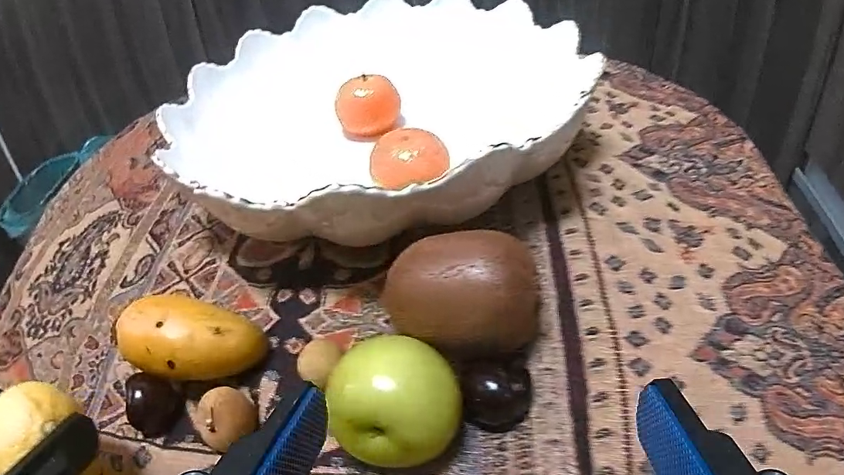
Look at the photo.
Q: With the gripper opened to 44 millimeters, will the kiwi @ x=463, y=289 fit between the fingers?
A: No
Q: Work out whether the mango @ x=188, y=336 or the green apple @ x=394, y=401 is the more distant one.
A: The mango
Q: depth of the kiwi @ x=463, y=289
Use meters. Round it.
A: Approximately 0.17 meters
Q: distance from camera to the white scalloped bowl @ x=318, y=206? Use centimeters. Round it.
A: Approximately 18 centimeters
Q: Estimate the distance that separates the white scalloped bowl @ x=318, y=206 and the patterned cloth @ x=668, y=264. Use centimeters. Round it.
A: Approximately 17 centimeters
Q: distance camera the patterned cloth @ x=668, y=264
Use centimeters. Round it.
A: Approximately 23 centimeters
